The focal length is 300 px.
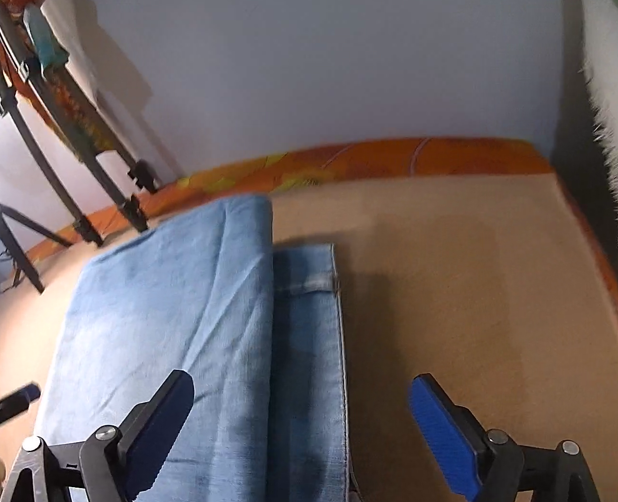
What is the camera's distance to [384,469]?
0.418 feet

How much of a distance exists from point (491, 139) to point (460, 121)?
4.8 cm

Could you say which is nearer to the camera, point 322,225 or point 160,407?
point 160,407

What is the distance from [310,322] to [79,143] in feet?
0.897

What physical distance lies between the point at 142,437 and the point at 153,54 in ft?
1.072

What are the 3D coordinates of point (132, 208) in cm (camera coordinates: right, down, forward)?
(-18.2, -4.9, 27.2)

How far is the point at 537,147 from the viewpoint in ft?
0.818

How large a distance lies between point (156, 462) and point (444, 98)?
32.4 cm

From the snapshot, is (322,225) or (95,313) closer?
(95,313)

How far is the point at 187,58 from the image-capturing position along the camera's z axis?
235mm

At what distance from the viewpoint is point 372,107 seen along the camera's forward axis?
265 mm

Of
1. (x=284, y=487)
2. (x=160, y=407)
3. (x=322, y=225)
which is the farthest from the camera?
(x=322, y=225)

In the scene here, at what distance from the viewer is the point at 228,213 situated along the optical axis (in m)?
0.196

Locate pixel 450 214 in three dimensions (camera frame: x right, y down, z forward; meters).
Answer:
(0.118, -0.033, 0.232)

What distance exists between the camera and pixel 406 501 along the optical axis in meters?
0.111

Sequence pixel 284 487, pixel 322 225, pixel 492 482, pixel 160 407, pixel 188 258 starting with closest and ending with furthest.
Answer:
1. pixel 492 482
2. pixel 160 407
3. pixel 284 487
4. pixel 188 258
5. pixel 322 225

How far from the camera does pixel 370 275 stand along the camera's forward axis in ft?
0.703

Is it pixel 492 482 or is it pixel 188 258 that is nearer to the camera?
pixel 492 482

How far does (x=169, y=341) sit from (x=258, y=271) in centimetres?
6.5

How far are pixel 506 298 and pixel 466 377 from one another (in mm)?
66

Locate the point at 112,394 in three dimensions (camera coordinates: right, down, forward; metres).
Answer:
(-0.122, 0.085, 0.140)

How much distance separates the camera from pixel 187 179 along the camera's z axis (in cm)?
35.4

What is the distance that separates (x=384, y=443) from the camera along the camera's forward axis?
13.8cm
